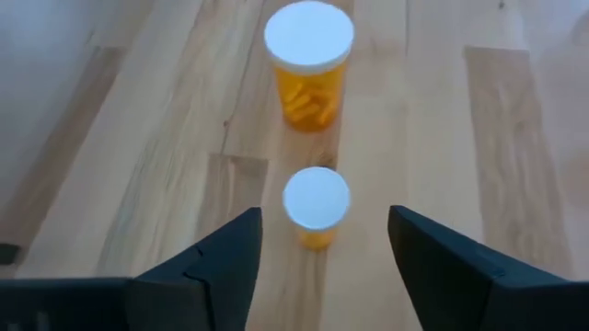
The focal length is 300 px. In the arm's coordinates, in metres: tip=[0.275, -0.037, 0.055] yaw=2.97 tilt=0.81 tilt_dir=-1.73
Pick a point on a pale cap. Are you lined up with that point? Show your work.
Pale cap: at (316, 206)
Going straight down, the gripper lands at: (323, 226)
Gap right in the image: about -0.002 m
Gap up in the image: about 0.008 m
Image right, in the arm's axes = (cos(yaw), sin(yaw)) = (cos(2.97), sin(2.97)) = (-0.985, 0.171)
Image up, in the arm's axes = (-sin(yaw), cos(yaw)) = (-0.171, -0.985)
Move = gap right * image right + gap up * image up = -0.002 * (-0.985, 0.171) + 0.008 * (-0.171, -0.985) = (0.001, -0.008) m
Goal = tip + move = (0.275, -0.037) + (0.001, -0.008) = (0.276, -0.045) m
Length of the move = sqrt(0.001^2 + (-0.008)^2) = 0.008 m
Lined up (within 0.02 m)? 0.008 < 0.02, so yes
